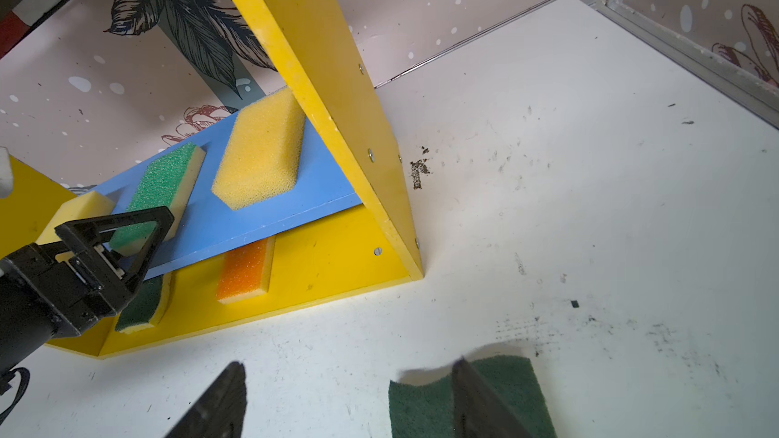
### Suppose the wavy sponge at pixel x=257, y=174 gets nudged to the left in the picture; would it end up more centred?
No.

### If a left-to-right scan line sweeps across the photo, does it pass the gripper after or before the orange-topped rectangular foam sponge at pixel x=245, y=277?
After.

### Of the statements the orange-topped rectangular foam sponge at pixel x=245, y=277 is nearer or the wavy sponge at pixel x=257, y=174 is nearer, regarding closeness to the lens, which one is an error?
The orange-topped rectangular foam sponge is nearer.

